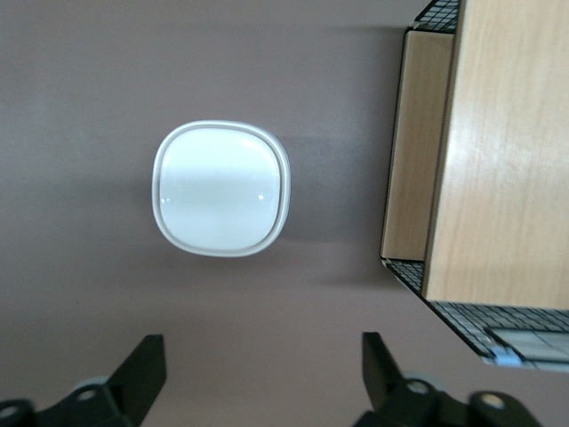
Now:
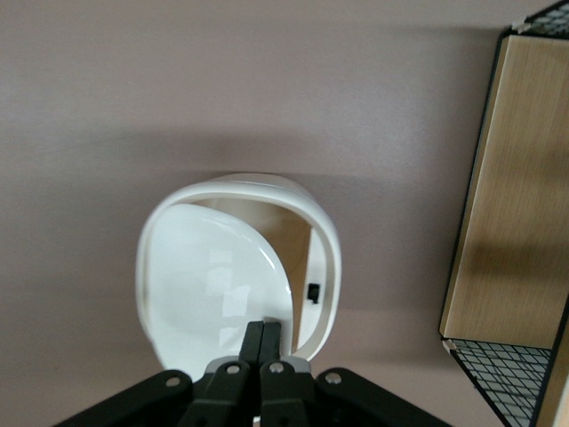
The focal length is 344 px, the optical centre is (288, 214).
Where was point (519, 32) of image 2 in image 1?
[414, 28]
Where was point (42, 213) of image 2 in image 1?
[70, 171]
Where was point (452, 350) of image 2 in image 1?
[387, 263]
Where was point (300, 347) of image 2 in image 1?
[264, 233]
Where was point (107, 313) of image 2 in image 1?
[119, 252]
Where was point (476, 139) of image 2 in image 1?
[395, 105]
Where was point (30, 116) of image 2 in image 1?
[64, 97]
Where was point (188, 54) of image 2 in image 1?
[183, 49]
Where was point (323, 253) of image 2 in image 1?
[276, 164]
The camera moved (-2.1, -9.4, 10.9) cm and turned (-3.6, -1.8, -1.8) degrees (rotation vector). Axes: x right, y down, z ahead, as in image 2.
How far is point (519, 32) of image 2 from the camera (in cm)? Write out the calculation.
Match in image 1: (414, 28)
Lens distortion: small
With the camera's turn undone = (414, 28) rotated by (3.6, 1.8, 1.8) degrees = (438, 1)
Parallax in x = 438 - 519 = -81 px
Pixels from centre = 438 - 288 = 150 px
Depth = (focal length * move right - pixels from centre * move ahead) / parallax = (344 * (-2.1) - 150 * 10.9) / (-81) = (-722.4 - 1635) / (-81) = -2357.4 / (-81) = 29.1 cm
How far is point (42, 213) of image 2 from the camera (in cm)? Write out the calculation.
Match in image 1: (70, 171)
Lens distortion: small
With the camera's turn undone = (70, 171) rotated by (3.6, 1.8, 1.8) degrees = (84, 143)
Parallax in y = 143 - 213 = -70 px
Pixels from centre = 143 - 214 = -71 px
Depth = (focal length * move down - pixels from centre * move ahead) / parallax = (344 * (-9.4) - (-71) * 10.9) / (-70) = (-3233.6 - (-773.9)) / (-70) = -2459.7 / (-70) = 35.1 cm
